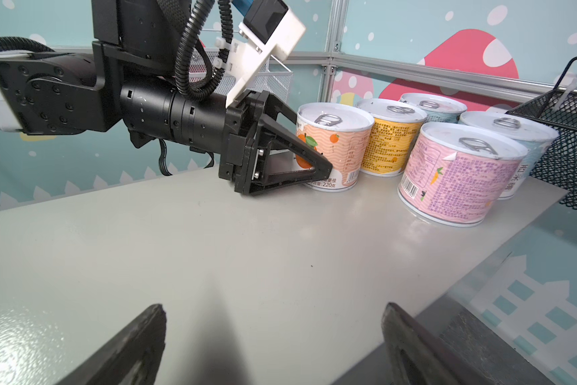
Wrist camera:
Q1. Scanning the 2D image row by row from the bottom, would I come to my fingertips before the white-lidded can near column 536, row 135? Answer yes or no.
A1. yes

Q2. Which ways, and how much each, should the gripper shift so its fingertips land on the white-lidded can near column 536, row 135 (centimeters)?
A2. 24.3 cm right, 3.8 cm up, 14.0 cm forward

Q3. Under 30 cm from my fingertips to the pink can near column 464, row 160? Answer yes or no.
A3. yes

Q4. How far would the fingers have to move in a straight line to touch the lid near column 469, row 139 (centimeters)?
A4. 21.7 cm

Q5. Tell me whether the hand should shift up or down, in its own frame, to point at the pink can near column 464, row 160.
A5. up

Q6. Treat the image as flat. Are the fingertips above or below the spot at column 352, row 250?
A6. below

